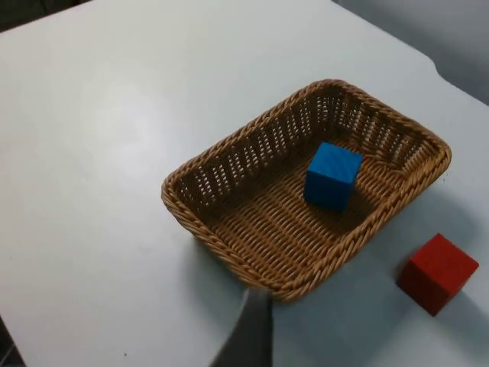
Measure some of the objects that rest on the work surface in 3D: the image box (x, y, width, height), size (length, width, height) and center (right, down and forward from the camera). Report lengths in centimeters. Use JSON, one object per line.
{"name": "red cube", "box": [397, 233, 81, 83], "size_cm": [5.1, 4.9, 5.1], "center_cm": [19.1, 9.5, 46.9]}

